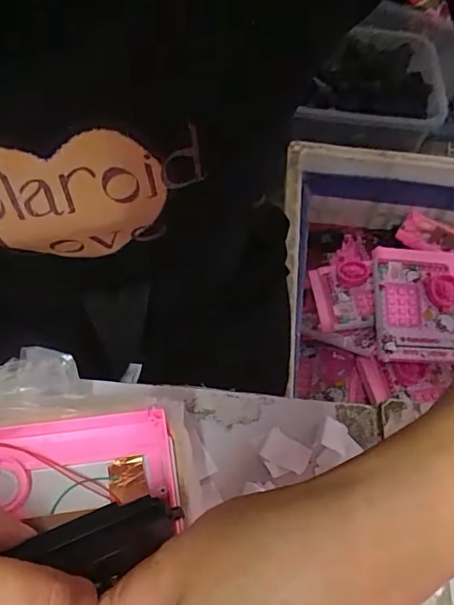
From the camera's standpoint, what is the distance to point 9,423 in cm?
26.0

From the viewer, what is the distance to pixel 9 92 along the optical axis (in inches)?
8.62

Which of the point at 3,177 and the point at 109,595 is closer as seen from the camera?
the point at 109,595

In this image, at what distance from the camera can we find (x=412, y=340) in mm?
702

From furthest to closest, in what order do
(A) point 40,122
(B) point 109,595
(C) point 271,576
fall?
1. (A) point 40,122
2. (B) point 109,595
3. (C) point 271,576

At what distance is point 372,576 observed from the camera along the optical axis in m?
0.132

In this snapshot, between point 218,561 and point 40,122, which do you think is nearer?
point 218,561

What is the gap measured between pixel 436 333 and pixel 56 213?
1.946 ft

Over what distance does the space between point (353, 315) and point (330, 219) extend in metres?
0.297

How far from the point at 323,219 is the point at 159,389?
2.410 feet

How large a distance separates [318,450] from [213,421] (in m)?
0.069

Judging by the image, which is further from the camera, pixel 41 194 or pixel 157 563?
pixel 41 194

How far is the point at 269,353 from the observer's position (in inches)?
17.67

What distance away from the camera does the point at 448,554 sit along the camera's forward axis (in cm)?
13.8

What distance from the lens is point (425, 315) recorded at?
71.5 cm

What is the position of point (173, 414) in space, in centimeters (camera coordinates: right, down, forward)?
(-3.1, 6.4, 27.6)

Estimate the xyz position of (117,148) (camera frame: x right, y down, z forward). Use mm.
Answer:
(-49, -66, 235)

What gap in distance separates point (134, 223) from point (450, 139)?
1.588 metres

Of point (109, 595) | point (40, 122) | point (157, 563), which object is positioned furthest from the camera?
point (40, 122)

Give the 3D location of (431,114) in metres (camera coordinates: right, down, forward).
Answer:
(0.461, -0.413, 1.275)

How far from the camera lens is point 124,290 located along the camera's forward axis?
385 mm

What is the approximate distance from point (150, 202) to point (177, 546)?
164mm

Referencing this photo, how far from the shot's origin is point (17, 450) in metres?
0.254
